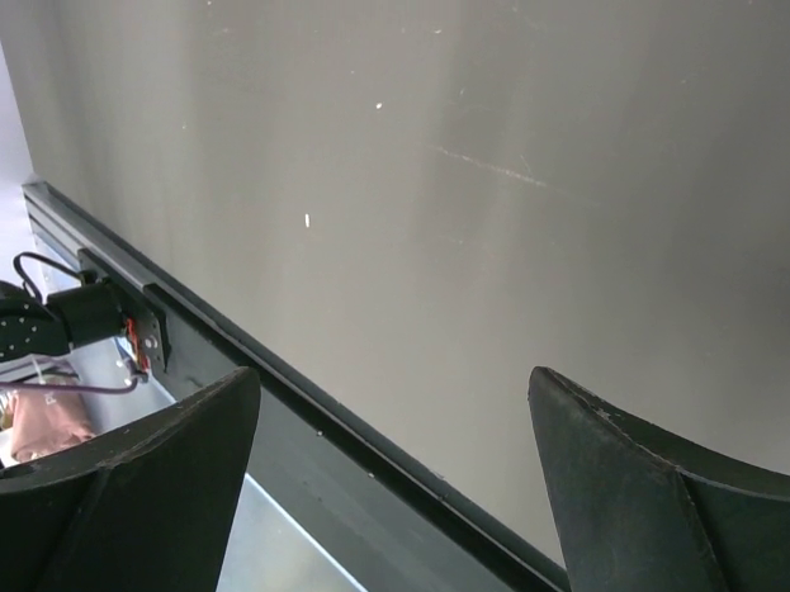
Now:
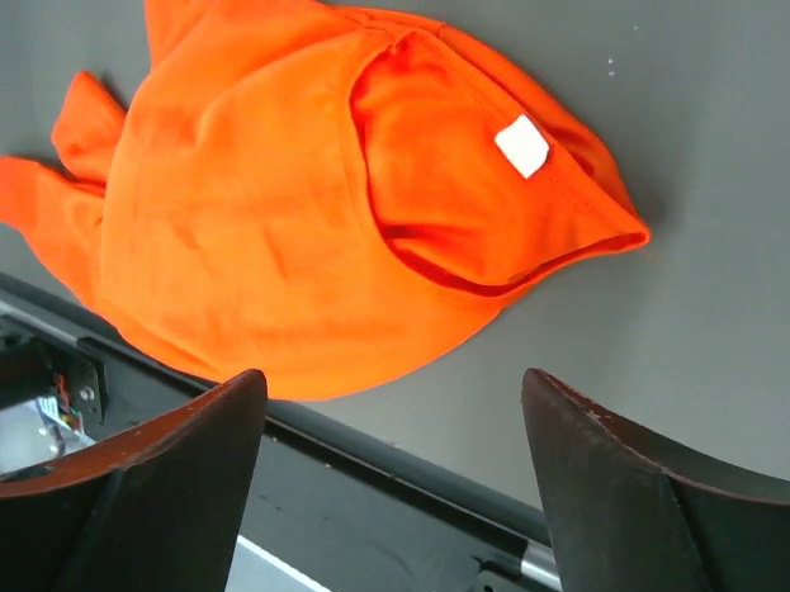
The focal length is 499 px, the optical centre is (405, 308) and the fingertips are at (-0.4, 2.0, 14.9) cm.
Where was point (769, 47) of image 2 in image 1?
out of view
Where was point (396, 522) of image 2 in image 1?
[436, 549]
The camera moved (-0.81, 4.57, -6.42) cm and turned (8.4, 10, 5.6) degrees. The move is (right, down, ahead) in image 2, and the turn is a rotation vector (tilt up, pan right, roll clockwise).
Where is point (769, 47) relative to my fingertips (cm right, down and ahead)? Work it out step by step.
Match in image 1: out of view, so can't triangulate
Depth by eye ≈ 19.4 cm
Right of the camera ≈ 14.3 cm
Down from the camera ≈ -10.3 cm
From the fingertips = (right, down, depth) − fingertips = (14.3, -10.3, 19.4) − (-0.4, 2.0, 14.9) = (14.7, -12.3, 4.5) cm
Between the fingers? no
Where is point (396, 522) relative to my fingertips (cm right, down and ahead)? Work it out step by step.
Match in image 1: (436, 549)
Lens distortion: small
With the camera's turn undone = (436, 549) rotated by (-8.4, -10, -5.6) degrees = (377, 647)
Parallax in y = 647 − 522 = 125 px
Pixels from centre = 647 − 308 = 339 px
Depth = (focal length × move down − pixels from centre × move ahead) / parallax = (499 × 4.57 − 339 × (-6.42)) / 125 = (2280.43 − (-2176.38)) / 125 = 4456.81 / 125 = 35.7 cm
Right of the camera ≈ -0.7 cm
Down from the camera ≈ 15.5 cm
From the fingertips = (right, down, depth) − fingertips = (-0.7, 15.5, 35.7) − (-0.4, 2.0, 14.9) = (-0.3, 13.5, 20.8) cm
Between the fingers? no
